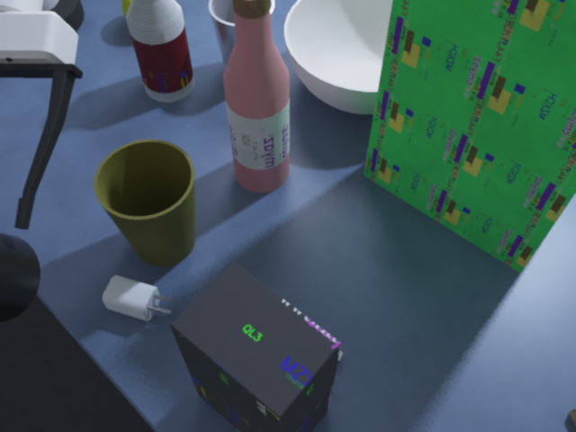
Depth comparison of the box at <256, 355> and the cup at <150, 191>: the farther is the cup.
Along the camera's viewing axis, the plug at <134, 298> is 54.9 cm out.
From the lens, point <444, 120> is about 52.2 cm away.
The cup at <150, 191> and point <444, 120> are 28.5 cm apart.
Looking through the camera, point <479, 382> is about 53.4 cm away.
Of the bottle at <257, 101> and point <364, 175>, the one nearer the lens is the bottle at <257, 101>.
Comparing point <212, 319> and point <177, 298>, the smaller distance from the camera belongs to point <212, 319>.
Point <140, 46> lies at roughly 65.4 cm from the camera.
